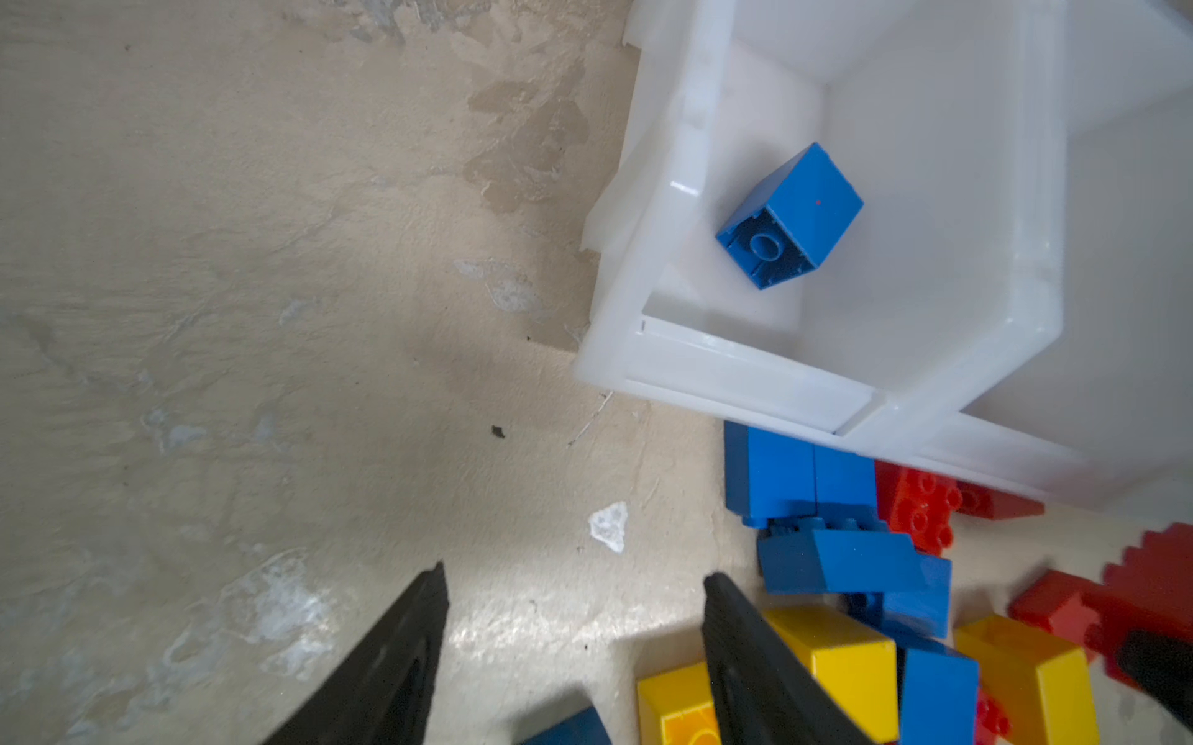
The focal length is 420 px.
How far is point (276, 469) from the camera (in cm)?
13.4
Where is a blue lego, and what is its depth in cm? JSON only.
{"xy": [785, 228], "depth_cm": 15.8}
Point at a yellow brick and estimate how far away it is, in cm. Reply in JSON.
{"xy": [1033, 668], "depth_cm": 17.7}
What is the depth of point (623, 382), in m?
0.135
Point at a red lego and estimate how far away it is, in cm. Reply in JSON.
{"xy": [917, 495], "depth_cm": 18.4}
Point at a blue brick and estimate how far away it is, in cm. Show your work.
Pixel: (768, 461)
Opposite edges: (725, 475), (813, 473)
Size in pixels = √((813 - 725)² + (475 - 473)²) = 88 px
Actual size ≈ 3.6 cm
Distance from the camera = focal length · actual size / size in pixels = 420 · 3.6 / 88 = 17.2 cm
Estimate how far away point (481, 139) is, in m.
0.164
